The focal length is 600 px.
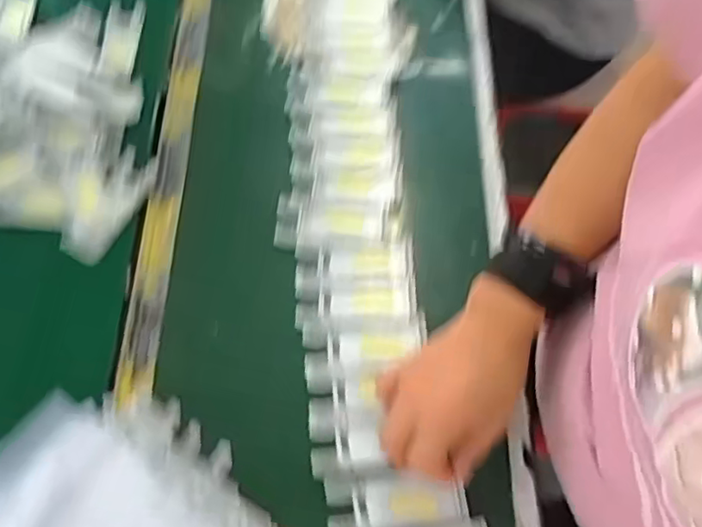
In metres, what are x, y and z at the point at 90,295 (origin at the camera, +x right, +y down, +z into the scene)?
(-0.255, 0.032, 0.596)

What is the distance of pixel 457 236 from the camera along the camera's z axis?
0.584 meters

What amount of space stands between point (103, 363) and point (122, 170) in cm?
19.5

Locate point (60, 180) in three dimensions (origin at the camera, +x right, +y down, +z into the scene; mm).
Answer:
(-291, -83, 608)

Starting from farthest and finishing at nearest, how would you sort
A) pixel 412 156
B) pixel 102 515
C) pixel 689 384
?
pixel 412 156 → pixel 102 515 → pixel 689 384

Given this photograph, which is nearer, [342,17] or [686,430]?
[686,430]

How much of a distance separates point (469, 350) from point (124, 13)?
1.971 ft

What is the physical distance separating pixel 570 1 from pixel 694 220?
720 mm

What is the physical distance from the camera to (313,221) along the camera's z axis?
22.85 inches

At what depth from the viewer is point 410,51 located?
685 mm

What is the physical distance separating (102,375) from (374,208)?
309 millimetres

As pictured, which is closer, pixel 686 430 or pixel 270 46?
pixel 686 430

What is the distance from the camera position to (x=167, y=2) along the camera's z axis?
43.55 inches

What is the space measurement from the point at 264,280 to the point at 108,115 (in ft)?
0.807

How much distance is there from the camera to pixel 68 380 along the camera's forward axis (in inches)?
22.56

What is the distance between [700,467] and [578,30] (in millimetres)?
796

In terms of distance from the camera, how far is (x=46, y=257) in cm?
58.7

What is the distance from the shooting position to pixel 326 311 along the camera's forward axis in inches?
21.28

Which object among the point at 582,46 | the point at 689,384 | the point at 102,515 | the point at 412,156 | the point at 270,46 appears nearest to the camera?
the point at 689,384

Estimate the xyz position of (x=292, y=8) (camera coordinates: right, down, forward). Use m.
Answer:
(-0.067, -0.293, 0.694)

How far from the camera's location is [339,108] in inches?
25.14

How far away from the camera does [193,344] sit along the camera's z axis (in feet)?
1.962

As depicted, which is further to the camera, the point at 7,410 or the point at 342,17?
the point at 342,17
